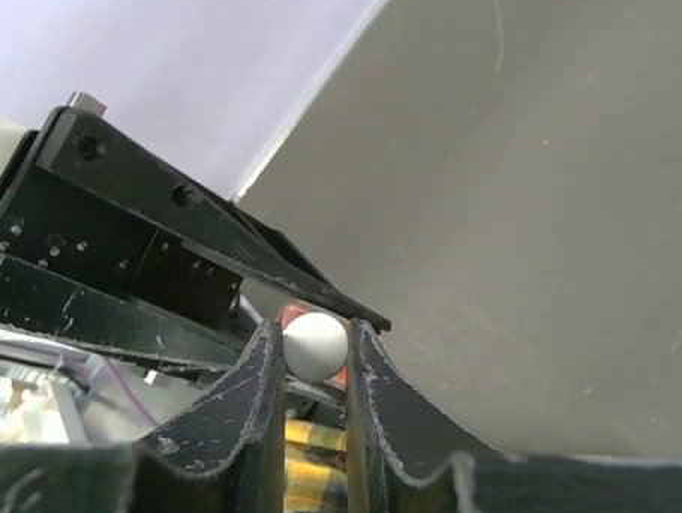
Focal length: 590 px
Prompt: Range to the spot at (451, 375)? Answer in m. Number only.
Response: 0.62

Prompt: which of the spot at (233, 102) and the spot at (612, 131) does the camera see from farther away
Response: spot at (233, 102)

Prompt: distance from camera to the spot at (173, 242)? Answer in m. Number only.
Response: 0.22

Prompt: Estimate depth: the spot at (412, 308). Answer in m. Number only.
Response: 0.67

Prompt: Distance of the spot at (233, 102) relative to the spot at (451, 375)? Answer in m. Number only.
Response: 0.53

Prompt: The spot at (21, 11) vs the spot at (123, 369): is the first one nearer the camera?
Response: Yes

